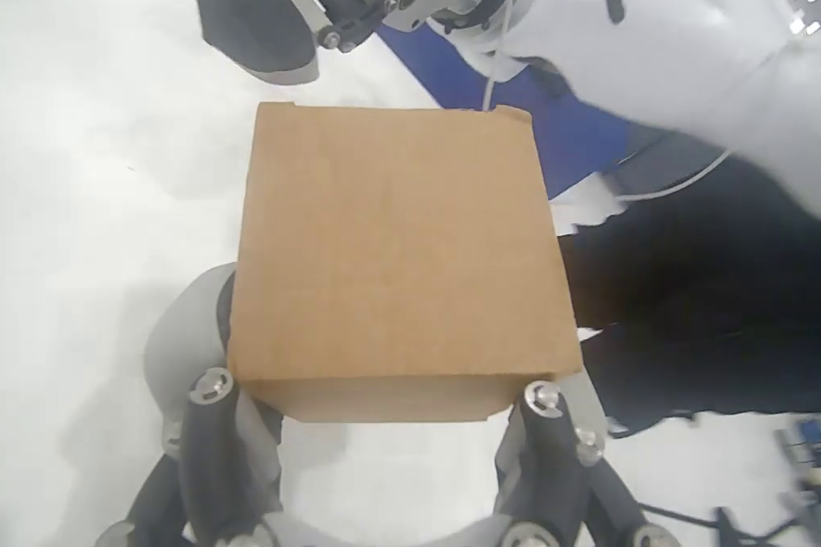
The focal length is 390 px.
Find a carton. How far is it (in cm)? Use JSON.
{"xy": [398, 254], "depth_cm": 9.3}
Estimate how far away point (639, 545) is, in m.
0.070
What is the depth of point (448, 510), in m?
0.239
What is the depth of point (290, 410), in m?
0.113
